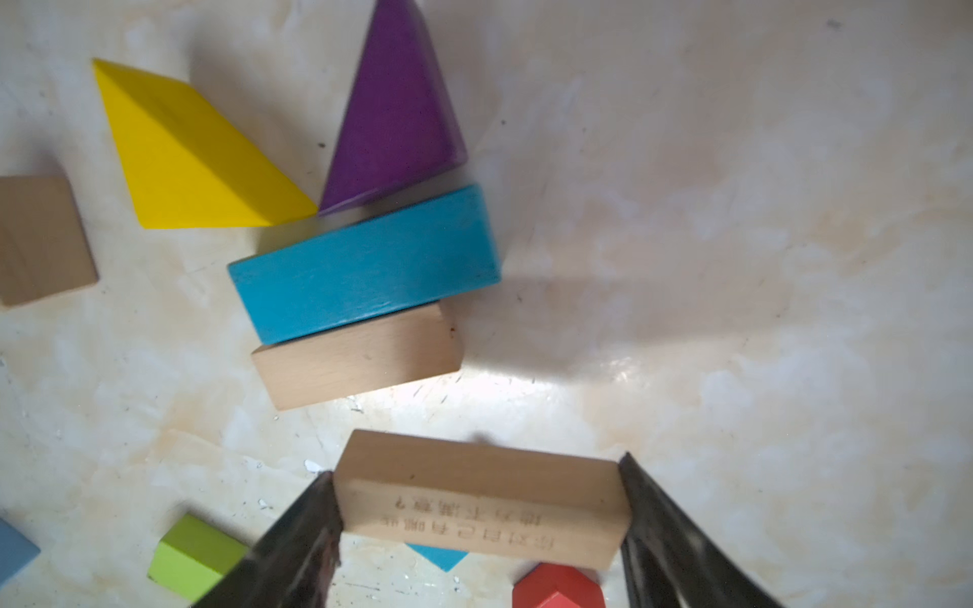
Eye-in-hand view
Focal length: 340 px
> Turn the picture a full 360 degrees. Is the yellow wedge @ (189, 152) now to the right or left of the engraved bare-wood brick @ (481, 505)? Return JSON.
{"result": "left"}
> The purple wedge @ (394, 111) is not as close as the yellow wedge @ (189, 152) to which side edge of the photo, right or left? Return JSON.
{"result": "left"}
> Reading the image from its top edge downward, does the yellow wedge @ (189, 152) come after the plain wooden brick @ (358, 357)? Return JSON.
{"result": "no"}
